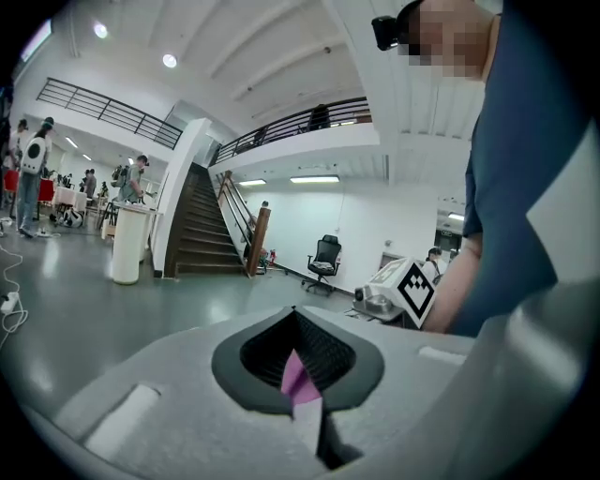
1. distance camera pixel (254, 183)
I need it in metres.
Approximately 3.95 m.
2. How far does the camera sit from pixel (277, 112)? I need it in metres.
Approximately 4.81 m.
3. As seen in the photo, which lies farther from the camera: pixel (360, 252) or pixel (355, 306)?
Pixel (360, 252).
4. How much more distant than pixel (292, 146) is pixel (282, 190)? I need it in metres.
Approximately 1.68 m.
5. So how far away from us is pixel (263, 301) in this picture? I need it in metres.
Approximately 1.68 m.
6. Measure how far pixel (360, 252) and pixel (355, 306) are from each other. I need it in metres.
Approximately 2.75 m.
